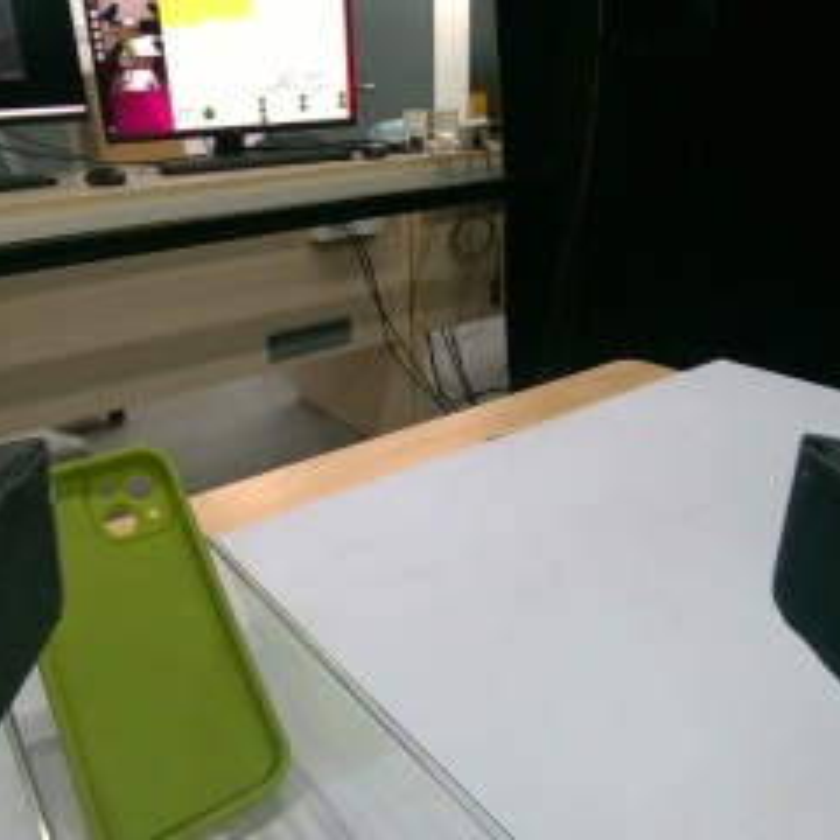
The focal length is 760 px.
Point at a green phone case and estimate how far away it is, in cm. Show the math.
Pixel: (166, 715)
Opposite edges: (44, 678), (233, 615)
Size in pixels = √((233 − 44)² + (678 − 615)²) = 199 px
Real size ≈ 7.4 cm
Depth = focal length × real size / size in pixels = 760 × 7.4 / 199 = 28.3 cm
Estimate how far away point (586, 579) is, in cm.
41.0
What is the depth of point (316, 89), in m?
1.820
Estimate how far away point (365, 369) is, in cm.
201.6
